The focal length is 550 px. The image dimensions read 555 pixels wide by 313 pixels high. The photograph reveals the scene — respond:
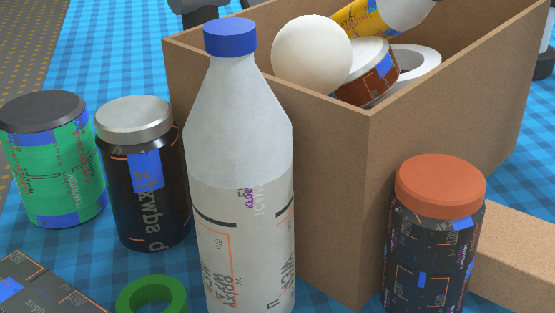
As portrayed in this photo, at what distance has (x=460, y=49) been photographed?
0.58 metres

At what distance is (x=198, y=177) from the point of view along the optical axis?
0.34m

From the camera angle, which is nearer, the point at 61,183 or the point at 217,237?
the point at 217,237

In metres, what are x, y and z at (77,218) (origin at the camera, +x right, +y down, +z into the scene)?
(-0.182, 0.056, 0.501)

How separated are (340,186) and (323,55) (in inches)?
4.27

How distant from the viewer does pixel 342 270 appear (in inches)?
15.86

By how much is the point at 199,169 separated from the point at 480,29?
1.217ft

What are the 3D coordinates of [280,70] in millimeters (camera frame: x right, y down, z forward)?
(2, -68, 430)

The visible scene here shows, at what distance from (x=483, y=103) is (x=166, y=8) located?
2.403ft

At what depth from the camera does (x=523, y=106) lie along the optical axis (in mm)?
559

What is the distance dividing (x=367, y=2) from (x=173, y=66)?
0.622ft

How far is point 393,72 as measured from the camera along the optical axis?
475mm

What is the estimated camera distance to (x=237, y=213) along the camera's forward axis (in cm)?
33.9

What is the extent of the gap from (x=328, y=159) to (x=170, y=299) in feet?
0.56

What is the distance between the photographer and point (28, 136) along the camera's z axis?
447 millimetres

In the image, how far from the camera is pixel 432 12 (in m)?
0.59

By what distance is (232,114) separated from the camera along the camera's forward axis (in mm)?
314

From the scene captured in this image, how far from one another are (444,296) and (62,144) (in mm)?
326

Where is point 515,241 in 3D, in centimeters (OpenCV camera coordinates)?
(18.2, 6.4, 41.2)
